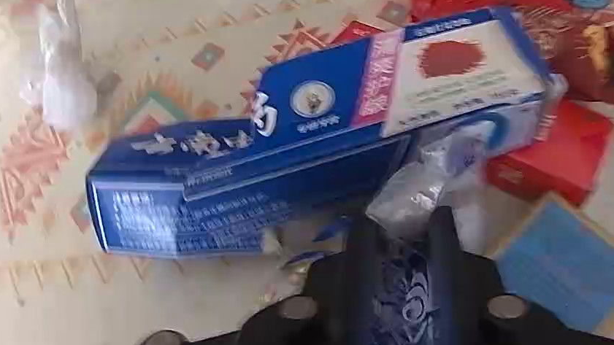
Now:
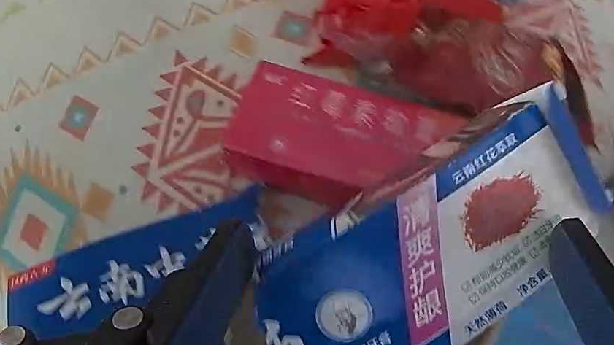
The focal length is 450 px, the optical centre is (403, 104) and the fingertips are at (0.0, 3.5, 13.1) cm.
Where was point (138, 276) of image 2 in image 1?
[215, 142]
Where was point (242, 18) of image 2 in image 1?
[354, 3]
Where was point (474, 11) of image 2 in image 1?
[538, 1]
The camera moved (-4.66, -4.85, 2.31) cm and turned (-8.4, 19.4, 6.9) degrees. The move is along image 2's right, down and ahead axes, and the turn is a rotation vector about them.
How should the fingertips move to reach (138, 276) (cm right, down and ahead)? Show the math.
In image 1: (215, 142)
Lens distortion: too large to triangulate
Depth by eye ≈ 11.2 cm
Right of the camera ≈ -8.1 cm
Down from the camera ≈ 5.3 cm
Offset = (right, down, depth) - fingertips = (-8.1, 5.3, 11.2) - (0.0, 3.5, 13.1) = (-8.1, 1.8, -1.9) cm
Is that point where the fingertips would close? no
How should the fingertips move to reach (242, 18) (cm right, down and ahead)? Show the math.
In image 1: (354, 3)
Lens distortion: small
With the camera's turn undone = (354, 3) rotated by (8.4, -19.4, -6.9) degrees = (162, -67)
Shift in y = -67 - 18 = -85 px
Pixels from centre = -67 - 104 = -171 px
Depth = (focal length × move down - pixels from centre × move ahead) / shift = (450 × (-4.85) - (-171) × 2.31) / (-85) = (-2182.5 - (-395.01)) / (-85) = -1787.49 / (-85) = 21.0 cm
Right of the camera ≈ -8.0 cm
Down from the camera ≈ -4.2 cm
Offset = (right, down, depth) - fingertips = (-8.0, -4.2, 21.0) - (0.0, 3.5, 13.1) = (-8.0, -7.7, 7.9) cm
Is that point where the fingertips would close? no
